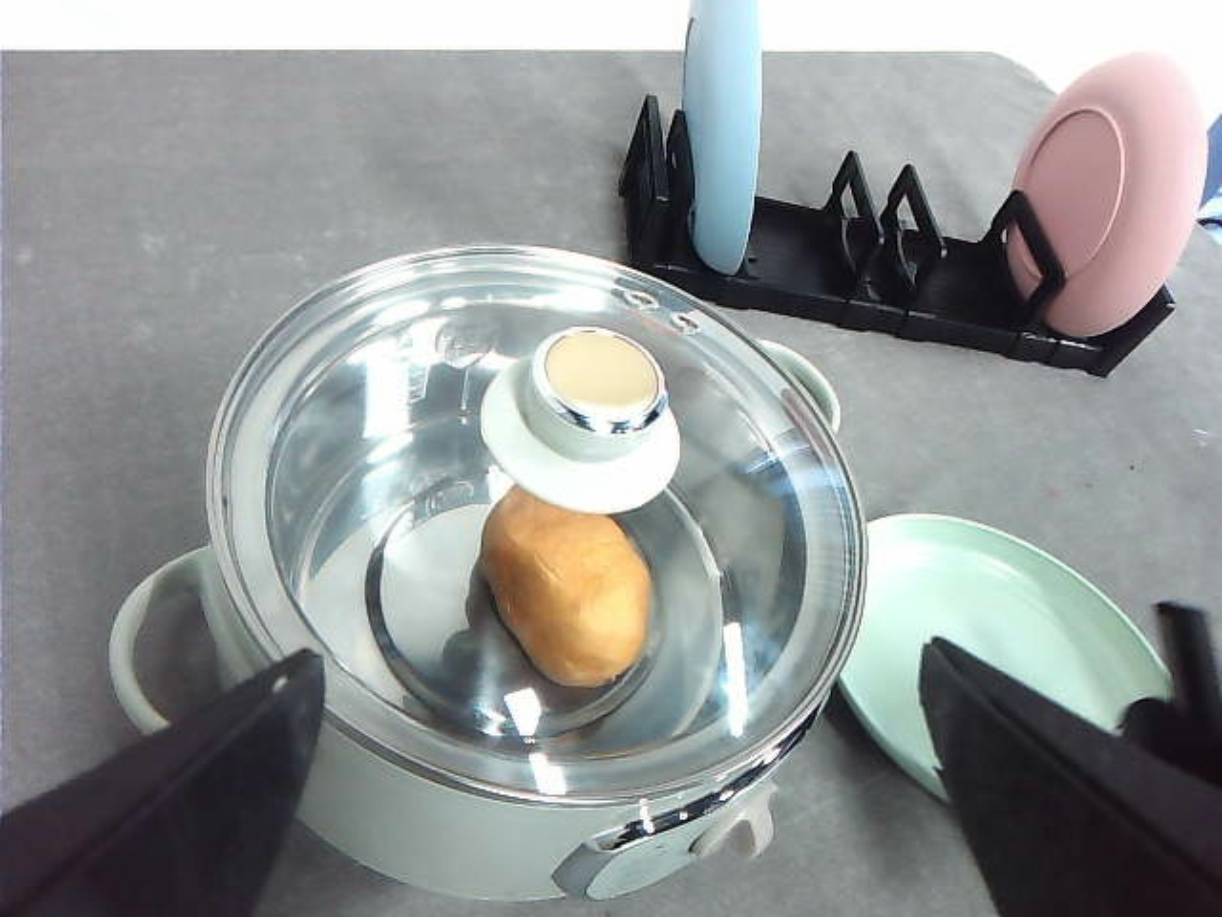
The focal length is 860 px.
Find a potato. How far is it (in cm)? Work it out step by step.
Pixel: (566, 574)
Endpoints: (506, 496), (628, 667)
Apparent size = sqrt((628 - 506)**2 + (667 - 496)**2) = 210 px
True size ~ 8.7 cm
Depth = focal length * true size / apparent size = 860 * 8.7 / 210 = 35.6 cm
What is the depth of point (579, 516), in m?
0.360
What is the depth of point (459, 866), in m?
0.297
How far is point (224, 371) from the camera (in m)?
0.487
